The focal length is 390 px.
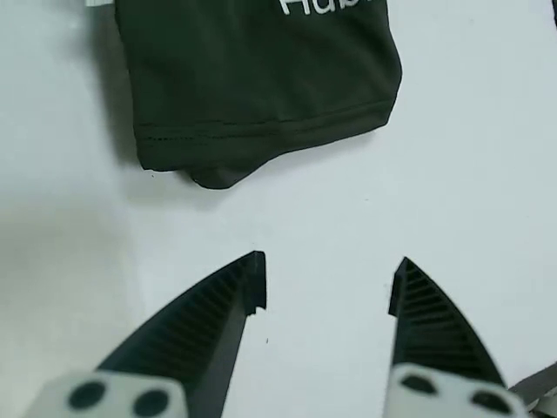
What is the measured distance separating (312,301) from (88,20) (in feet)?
0.638

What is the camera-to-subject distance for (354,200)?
10.03 inches

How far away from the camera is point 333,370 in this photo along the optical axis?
0.240 metres

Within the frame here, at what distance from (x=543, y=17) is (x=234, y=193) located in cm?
32.6

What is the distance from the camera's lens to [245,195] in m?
0.226

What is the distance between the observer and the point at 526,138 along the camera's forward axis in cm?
32.4

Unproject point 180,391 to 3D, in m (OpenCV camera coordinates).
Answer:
(-0.020, 0.034, 0.075)

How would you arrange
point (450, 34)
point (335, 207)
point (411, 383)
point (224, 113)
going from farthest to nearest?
point (450, 34) → point (335, 207) → point (224, 113) → point (411, 383)

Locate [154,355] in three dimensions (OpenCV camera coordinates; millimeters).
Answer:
(-29, 32, 86)

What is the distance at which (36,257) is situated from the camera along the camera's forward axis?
184 millimetres

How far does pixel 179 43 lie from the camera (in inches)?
7.38

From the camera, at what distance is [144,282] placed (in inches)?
7.93

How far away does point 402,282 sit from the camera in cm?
11.4

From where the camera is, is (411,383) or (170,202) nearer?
(411,383)

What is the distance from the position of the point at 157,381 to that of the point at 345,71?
19.6 cm

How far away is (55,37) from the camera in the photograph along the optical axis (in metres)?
0.192

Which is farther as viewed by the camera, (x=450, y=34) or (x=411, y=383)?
(x=450, y=34)

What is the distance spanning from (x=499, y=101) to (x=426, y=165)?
0.312 feet

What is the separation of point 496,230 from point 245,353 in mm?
213

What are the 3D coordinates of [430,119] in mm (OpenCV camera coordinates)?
(103, -65, 284)

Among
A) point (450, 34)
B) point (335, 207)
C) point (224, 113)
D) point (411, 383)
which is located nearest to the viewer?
point (411, 383)

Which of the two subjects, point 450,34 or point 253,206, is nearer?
point 253,206

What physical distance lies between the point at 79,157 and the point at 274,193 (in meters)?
0.104
